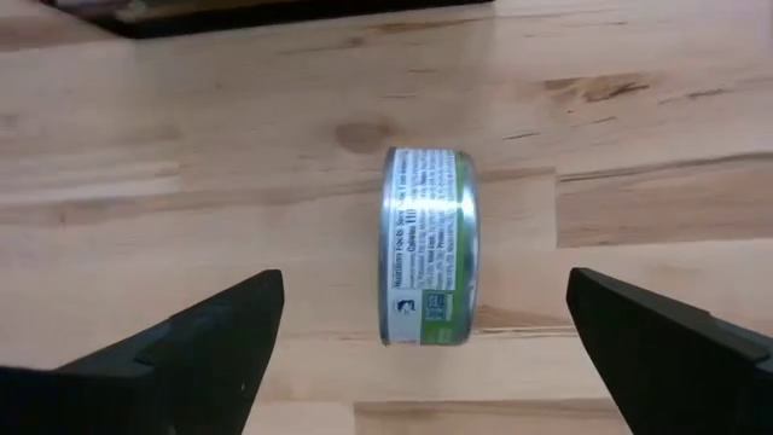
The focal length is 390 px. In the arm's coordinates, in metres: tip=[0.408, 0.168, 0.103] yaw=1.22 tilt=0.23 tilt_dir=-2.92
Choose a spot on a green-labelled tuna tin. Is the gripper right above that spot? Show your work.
Green-labelled tuna tin: at (428, 243)
Spot straight below the gripper: (434, 260)
Offset right in the image ≈ -0.002 m
Offset up in the image ≈ 0.007 m
Image right, in the arm's axes = (cos(yaw), sin(yaw)) = (cos(1.22), sin(1.22)) = (0.344, 0.939)
Image up, in the arm's axes = (-sin(yaw), cos(yaw)) = (-0.939, 0.344)
Move = offset right × image right + offset up × image up = -0.002 × (0.344, 0.939) + 0.007 × (-0.939, 0.344) = (-0.007, 0.001) m
Target = tip + move = (0.408, 0.168) + (-0.007, 0.001) = (0.401, 0.169) m
Length of the move = √((-0.007)² + 0.001²) = 0.007 m
Lined up (within 0.02 m)? 0.007 < 0.02, so yes
